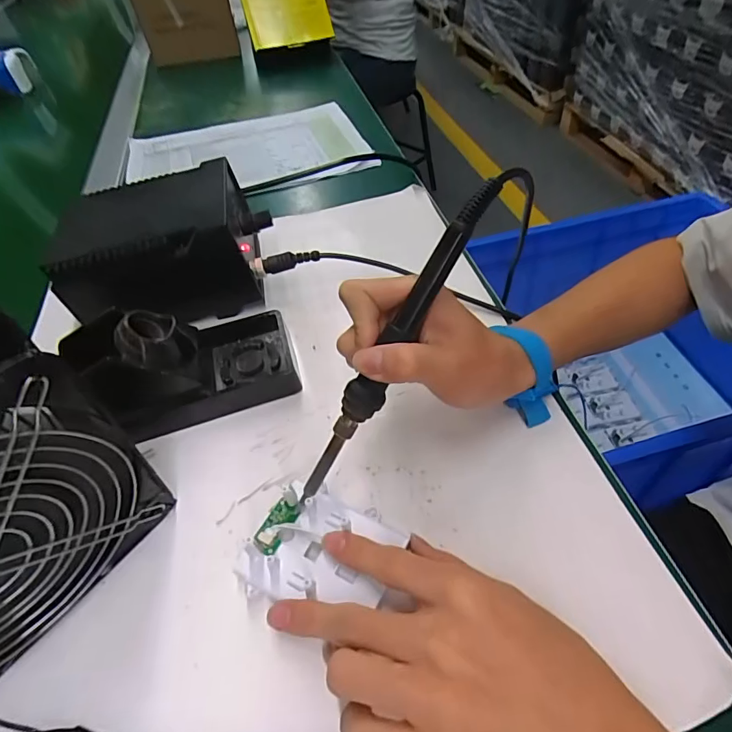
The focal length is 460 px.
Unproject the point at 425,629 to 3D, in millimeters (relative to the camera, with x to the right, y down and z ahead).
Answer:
(26, 110, 201)

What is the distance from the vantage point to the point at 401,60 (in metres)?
1.219

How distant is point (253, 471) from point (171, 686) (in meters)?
0.114

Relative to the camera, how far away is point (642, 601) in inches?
9.58

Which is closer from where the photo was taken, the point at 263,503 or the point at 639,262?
the point at 263,503

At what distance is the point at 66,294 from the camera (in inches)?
14.08

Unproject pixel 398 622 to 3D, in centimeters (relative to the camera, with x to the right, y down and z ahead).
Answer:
(1.5, 11.3, 21.2)

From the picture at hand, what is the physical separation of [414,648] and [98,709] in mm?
160

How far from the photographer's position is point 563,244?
725 mm

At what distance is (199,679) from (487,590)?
0.501 feet

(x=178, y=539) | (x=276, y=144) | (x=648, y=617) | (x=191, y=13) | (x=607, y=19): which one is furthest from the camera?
(x=607, y=19)

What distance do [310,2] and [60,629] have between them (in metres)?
0.879

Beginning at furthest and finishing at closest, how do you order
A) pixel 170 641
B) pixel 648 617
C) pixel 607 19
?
pixel 607 19 → pixel 170 641 → pixel 648 617

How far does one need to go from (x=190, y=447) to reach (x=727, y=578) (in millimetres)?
422

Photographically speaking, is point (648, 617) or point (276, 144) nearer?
point (648, 617)

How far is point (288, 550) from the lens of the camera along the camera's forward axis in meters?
0.273

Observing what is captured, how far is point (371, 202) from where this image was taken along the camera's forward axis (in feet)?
1.635

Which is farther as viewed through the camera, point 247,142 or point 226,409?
point 247,142

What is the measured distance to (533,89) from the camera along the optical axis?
1807 mm

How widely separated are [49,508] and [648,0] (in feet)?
5.572

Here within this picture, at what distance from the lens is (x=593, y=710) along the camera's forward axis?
0.594 feet

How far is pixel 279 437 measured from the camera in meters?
0.331

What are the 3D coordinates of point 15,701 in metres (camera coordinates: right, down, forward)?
(-0.167, 0.160, 0.249)
